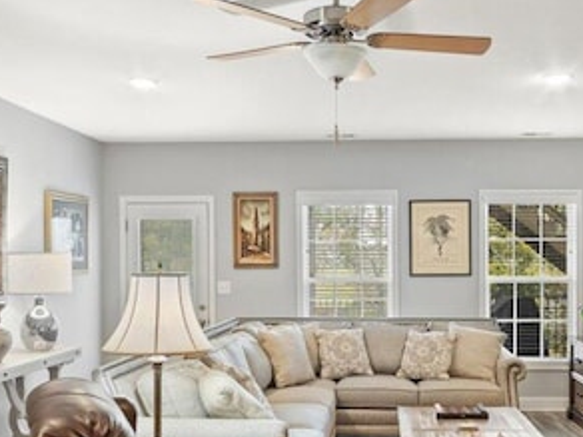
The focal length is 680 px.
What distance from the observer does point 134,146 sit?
6804 mm

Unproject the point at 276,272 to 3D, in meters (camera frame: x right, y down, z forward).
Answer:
(-0.13, 0.53, 6.56)

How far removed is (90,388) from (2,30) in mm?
2156

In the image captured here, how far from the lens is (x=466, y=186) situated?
637 cm

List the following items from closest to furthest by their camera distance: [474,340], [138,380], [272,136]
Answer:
[138,380] → [474,340] → [272,136]

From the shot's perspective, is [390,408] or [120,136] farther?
[120,136]

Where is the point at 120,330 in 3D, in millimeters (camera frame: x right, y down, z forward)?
(-626, 420, 2563)

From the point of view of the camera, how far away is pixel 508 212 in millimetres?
6352

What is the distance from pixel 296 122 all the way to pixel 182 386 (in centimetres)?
286

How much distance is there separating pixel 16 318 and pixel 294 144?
2893 millimetres

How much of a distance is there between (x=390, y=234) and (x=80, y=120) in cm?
287

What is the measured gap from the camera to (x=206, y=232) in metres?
6.67

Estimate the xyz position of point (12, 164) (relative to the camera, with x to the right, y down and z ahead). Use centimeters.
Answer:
(-200, -37, 520)

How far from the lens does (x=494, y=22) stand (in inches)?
129

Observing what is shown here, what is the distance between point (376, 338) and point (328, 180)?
1.71 m

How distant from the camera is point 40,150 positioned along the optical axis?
18.4ft

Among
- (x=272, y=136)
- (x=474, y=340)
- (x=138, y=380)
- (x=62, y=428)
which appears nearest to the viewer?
(x=62, y=428)

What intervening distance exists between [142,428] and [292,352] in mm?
2175

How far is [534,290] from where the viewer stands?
248 inches

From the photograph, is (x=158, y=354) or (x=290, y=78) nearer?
(x=158, y=354)

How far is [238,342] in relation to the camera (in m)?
4.72

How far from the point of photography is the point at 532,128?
18.9 feet

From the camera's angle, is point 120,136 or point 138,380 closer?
point 138,380
